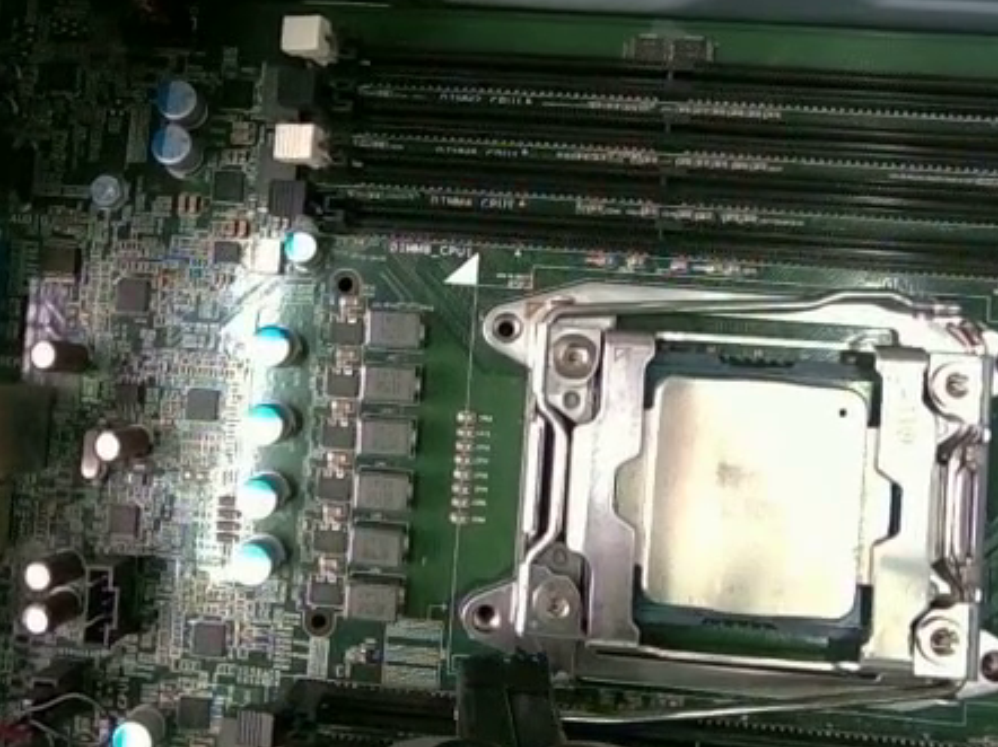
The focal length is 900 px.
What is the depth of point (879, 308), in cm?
16.7
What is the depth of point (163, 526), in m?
0.178
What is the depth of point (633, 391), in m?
0.165
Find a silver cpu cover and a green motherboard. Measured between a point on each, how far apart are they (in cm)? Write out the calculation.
Silver cpu cover: pixel (750, 520), depth ≈ 16.2 cm
Green motherboard: pixel (159, 271), depth ≈ 18.0 cm
Offset across the image ≈ 12.1 cm
Depth offset = 18.0 - 16.2 = 1.8 cm
Total distance = sqrt(offset across the image^2 + depth offset^2) = sqrt(12.1^2 + 1.8^2) = 12.2 cm
